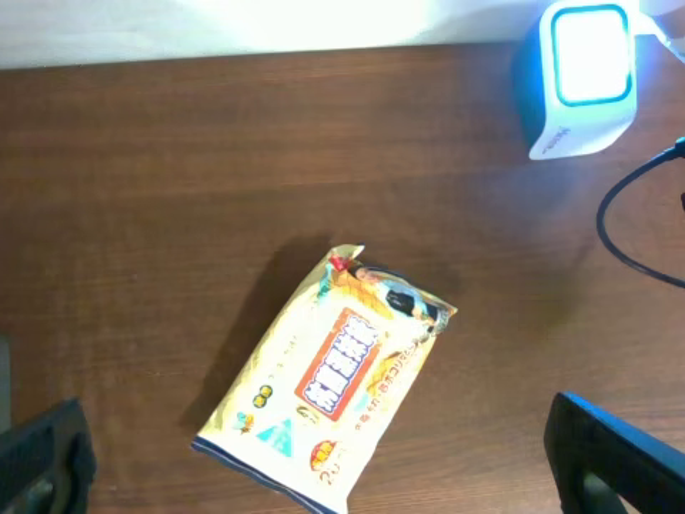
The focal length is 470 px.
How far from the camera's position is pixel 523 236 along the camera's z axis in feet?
1.489

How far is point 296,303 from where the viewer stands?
1.273ft

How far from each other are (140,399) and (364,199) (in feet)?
0.889

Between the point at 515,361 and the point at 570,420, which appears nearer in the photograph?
the point at 570,420

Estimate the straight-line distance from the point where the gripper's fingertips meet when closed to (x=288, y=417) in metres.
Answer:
0.292

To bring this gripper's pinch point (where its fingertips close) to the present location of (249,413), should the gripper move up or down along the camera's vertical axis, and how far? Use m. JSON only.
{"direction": "down", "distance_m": 0.092}

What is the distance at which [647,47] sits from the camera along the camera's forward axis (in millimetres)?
515

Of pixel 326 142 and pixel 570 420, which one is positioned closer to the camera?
pixel 570 420

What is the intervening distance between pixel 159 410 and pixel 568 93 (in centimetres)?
45.2

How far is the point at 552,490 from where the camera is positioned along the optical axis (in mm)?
400

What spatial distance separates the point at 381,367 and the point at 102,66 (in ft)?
1.335

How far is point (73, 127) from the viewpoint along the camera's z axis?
0.444 m

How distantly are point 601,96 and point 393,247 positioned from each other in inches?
8.92

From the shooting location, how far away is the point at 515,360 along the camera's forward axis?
0.425 meters

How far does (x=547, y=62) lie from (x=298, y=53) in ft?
0.786

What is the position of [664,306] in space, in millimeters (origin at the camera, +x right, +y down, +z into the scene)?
(304, 47, 448)

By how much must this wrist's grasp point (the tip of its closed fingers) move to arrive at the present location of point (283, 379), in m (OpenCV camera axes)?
(-0.043, 0.065, 0.280)

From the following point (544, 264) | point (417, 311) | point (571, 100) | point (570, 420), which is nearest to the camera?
point (570, 420)

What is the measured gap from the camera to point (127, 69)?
1.519 ft

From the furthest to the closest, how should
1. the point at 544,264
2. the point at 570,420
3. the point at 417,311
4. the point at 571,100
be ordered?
the point at 544,264
the point at 571,100
the point at 417,311
the point at 570,420

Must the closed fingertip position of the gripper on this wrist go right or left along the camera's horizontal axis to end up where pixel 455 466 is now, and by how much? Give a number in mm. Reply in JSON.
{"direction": "right", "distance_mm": 102}

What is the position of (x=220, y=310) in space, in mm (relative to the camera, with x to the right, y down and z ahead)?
(-111, 48, 414)

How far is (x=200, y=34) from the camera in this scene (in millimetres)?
448

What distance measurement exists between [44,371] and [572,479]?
1.414ft

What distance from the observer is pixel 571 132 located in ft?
1.411

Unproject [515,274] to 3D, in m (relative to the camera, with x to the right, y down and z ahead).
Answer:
(0.163, 0.017, 0.444)

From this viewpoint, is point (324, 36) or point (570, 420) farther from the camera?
point (324, 36)
